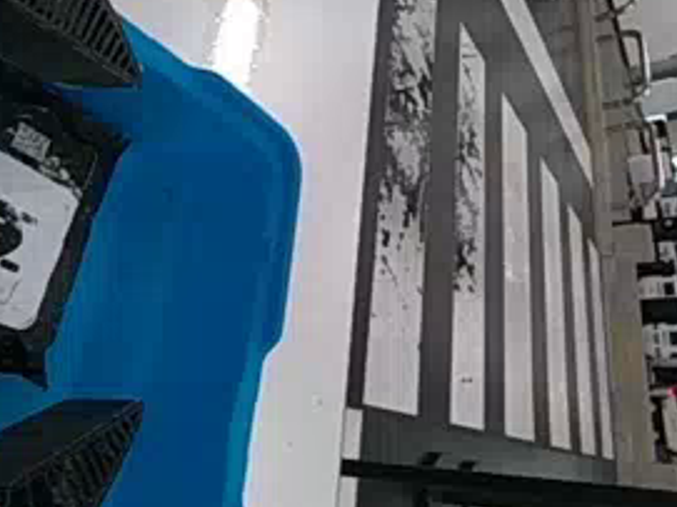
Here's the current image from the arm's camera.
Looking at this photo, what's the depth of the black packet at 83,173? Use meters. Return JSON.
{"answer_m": 0.243}
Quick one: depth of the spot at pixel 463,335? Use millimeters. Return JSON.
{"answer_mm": 2647}
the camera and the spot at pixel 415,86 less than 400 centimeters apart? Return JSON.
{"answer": true}
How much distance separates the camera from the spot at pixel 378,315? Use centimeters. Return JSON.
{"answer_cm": 200.7}
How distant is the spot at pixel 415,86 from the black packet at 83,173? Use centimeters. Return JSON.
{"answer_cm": 244.4}
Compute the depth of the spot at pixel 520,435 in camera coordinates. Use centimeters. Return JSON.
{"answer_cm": 315.1}
